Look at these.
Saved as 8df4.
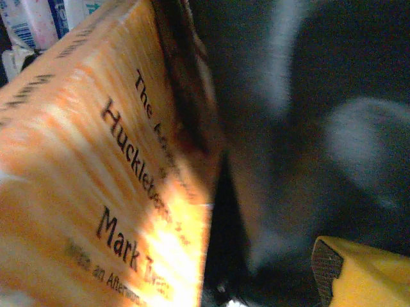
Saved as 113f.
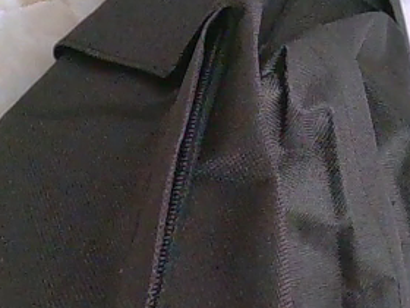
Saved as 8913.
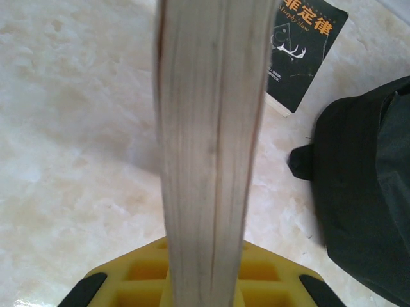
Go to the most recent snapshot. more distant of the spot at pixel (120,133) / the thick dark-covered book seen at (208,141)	spot at pixel (120,133)
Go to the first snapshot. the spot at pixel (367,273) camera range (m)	0.066
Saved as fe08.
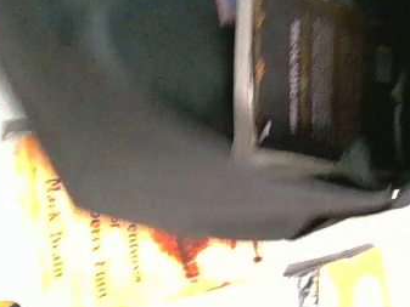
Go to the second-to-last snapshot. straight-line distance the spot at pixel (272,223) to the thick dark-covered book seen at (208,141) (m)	0.290
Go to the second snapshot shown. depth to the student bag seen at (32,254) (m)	0.179
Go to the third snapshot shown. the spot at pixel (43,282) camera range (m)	0.228
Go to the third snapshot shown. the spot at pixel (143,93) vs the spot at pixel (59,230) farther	spot at pixel (143,93)
